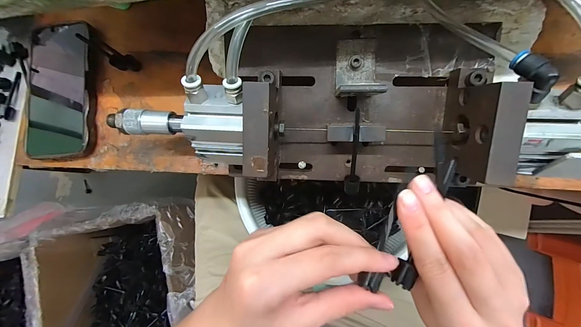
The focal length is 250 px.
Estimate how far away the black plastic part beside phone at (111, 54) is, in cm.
30.3
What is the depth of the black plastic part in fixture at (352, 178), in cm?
22.9
